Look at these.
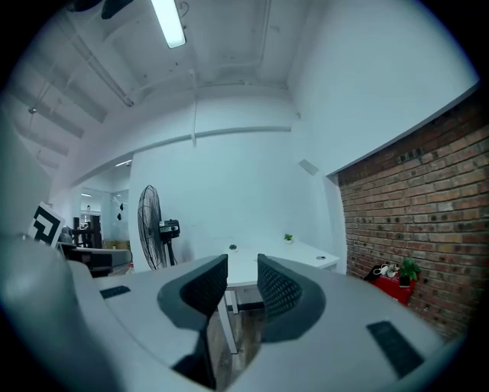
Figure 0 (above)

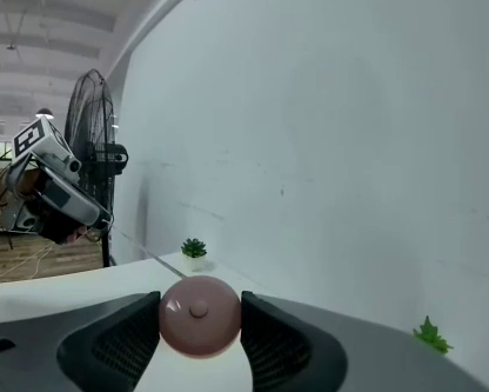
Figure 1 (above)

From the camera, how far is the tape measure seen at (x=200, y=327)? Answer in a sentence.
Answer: It's roughly 8.4 centimeters from the lens.
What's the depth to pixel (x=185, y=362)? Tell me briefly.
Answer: Close to 19.0 centimeters.
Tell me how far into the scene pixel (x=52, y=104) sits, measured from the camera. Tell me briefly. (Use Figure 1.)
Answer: Roughly 239.4 centimeters from the viewpoint.
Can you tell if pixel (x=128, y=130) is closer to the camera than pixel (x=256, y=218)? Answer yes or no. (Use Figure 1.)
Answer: No
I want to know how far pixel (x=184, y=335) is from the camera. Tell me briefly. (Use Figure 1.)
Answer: 7.8 centimeters or so.
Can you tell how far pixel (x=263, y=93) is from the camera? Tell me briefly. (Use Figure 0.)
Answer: Looks like 132.1 centimeters.
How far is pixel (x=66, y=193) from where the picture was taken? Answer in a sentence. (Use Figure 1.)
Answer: It's about 13.6 centimeters away.
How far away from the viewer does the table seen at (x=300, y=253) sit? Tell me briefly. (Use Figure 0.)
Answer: Maybe 78.5 centimeters.
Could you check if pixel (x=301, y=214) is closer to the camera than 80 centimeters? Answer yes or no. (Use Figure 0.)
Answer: No
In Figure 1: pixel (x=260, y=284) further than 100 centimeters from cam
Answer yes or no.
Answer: No
